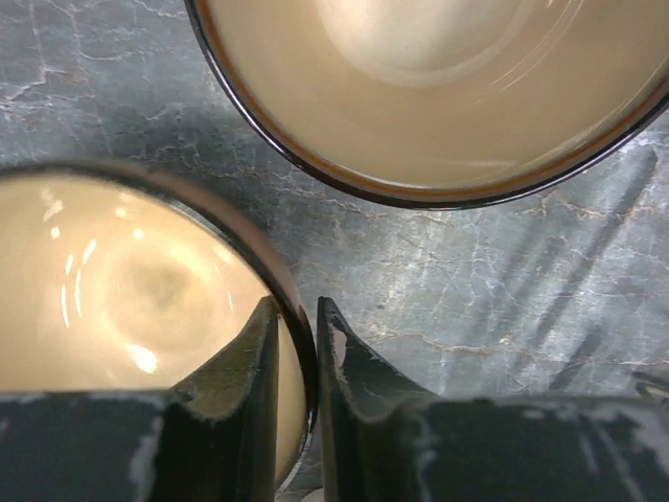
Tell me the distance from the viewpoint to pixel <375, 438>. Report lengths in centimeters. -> 4.3 centimeters.
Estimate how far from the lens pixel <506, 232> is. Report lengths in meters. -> 0.174 meters.
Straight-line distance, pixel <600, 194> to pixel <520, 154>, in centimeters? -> 7.7 centimeters.
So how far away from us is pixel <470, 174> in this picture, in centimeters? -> 11.1 centimeters.
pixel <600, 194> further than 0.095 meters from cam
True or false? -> True.
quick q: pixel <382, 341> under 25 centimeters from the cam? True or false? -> True.
